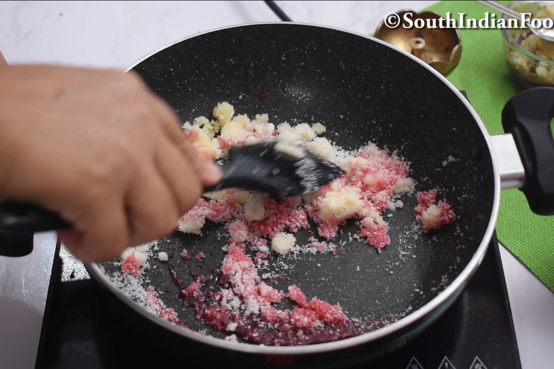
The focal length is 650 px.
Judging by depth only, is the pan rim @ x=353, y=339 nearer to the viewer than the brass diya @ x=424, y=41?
Yes.
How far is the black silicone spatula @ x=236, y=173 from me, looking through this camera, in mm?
It's roughly 420 millimetres from the lens.
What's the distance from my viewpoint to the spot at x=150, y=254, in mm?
It's about 441 millimetres away.
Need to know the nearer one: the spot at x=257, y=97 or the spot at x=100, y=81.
The spot at x=100, y=81 is nearer the lens.
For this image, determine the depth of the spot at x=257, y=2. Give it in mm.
627 millimetres, roughly.
